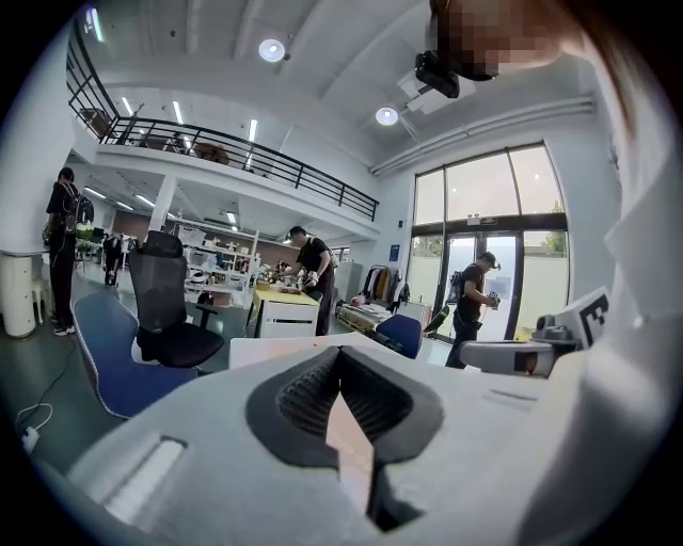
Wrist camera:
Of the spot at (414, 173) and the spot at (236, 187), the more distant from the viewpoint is the spot at (414, 173).
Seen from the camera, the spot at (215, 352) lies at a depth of 86 centimeters.
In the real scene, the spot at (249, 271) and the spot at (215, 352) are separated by 247 centimeters, point to point.
